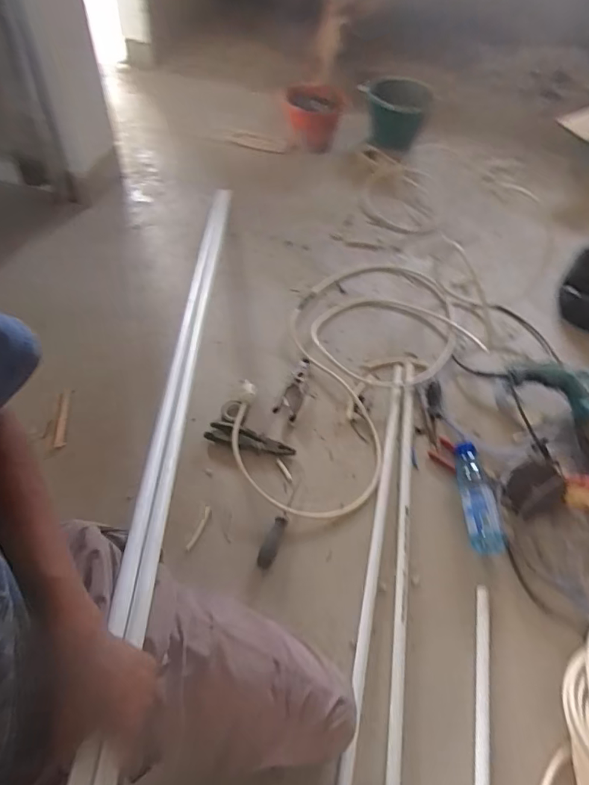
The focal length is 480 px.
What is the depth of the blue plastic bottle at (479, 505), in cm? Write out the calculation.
Opposite edges: (465, 441), (490, 555)
Physical size across the line of sight ≈ 23.0 cm
Size in the image = √((490 − 465)² + (555 − 441)²) = 117 px
Depth = focal length × physical size / size in the image = 480 × 23.0 / 117 = 94.4 cm
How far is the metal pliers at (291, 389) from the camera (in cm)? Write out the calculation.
Opposite edges: (305, 358), (275, 414)
Physical size across the line of sight ≈ 14.6 cm
Size in the image = √((305 − 275)² + (414 − 358)²) = 64 px
Depth = focal length × physical size / size in the image = 480 × 14.6 / 64 = 109.5 cm
